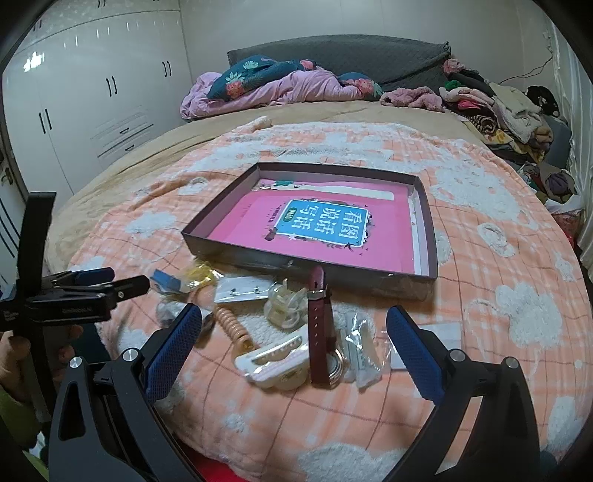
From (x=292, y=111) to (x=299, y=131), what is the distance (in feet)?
1.730

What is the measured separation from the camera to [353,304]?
22.5cm

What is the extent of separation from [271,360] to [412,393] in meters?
0.128

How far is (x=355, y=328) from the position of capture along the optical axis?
0.187 m

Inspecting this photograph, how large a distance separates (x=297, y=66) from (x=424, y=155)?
149.4 cm

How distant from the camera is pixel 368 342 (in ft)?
0.608

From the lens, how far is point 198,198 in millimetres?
419

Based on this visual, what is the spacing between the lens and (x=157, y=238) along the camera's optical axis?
33.4cm

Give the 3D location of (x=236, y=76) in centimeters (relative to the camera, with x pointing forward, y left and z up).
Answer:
(121.8, 39.8, 114.9)

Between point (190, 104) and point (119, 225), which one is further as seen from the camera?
point (190, 104)

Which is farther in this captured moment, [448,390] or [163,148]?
[163,148]

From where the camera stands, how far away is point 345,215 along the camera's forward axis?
0.319 metres

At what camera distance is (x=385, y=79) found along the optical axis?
1.453 m

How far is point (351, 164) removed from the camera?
1.511 feet

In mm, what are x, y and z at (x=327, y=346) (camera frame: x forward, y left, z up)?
(171, -27, -83)

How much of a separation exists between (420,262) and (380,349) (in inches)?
4.69

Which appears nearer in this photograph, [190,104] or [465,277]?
[465,277]

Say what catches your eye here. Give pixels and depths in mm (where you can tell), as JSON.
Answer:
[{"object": "shallow dark box", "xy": [421, 284], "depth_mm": 187}, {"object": "clear hair clip", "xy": [284, 302]}, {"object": "spiral hair tie", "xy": [234, 328]}, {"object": "clear flat bag", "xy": [441, 336]}, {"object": "pink quilt", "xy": [282, 87], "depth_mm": 1283}, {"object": "pink booklet", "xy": [386, 241], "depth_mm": 277}]
